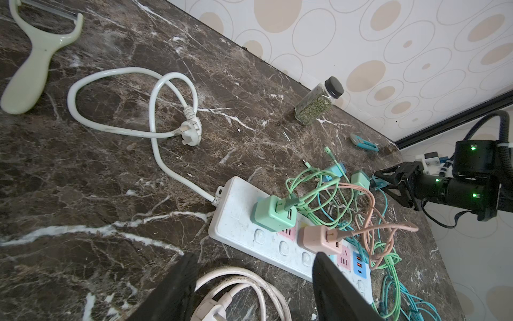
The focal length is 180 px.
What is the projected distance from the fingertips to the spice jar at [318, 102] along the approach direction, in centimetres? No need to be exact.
roughly 33 cm
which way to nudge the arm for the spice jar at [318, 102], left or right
right
